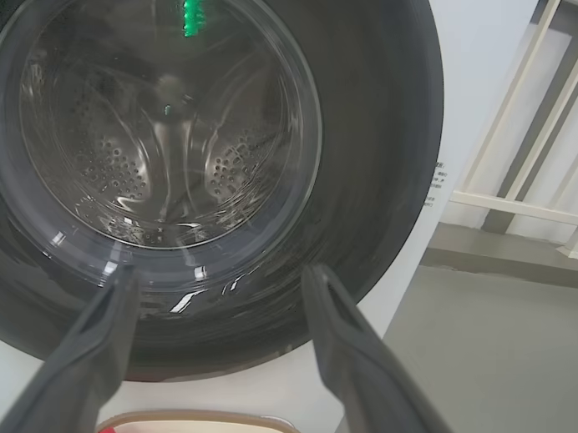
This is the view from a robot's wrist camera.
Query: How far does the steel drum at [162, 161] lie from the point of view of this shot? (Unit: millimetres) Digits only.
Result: 413
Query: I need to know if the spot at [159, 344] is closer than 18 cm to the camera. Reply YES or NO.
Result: NO
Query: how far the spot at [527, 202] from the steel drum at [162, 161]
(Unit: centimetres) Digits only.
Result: 180.8
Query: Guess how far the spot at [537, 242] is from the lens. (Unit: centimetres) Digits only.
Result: 189.9
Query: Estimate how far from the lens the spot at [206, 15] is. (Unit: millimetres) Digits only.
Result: 340
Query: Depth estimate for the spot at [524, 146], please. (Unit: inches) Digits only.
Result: 68.6
